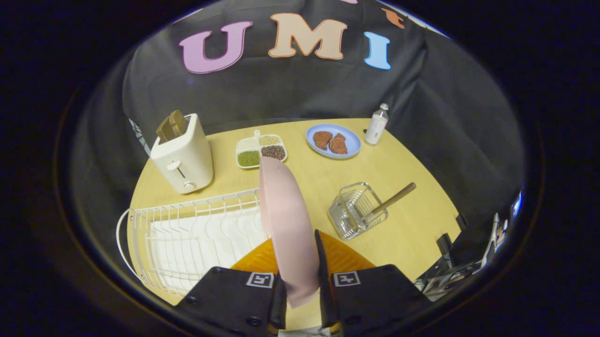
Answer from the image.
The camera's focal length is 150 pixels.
Which lies at a shorter distance from the camera: the yellow wooden table @ (x=412, y=224) or the wooden-handled spoon @ (x=393, y=199)?
wooden-handled spoon
Estimate the true distance between the yellow wooden table @ (x=412, y=224) and point (x=221, y=216). In metres, please. A rough figure will do. Just the number.
0.51
how far away is point (x=221, y=216) from the camera in this shot
In metres, please. A rough figure will do. Just the number.
0.31
Is point (x=383, y=155) more in the foreground than point (x=313, y=180)?
nope
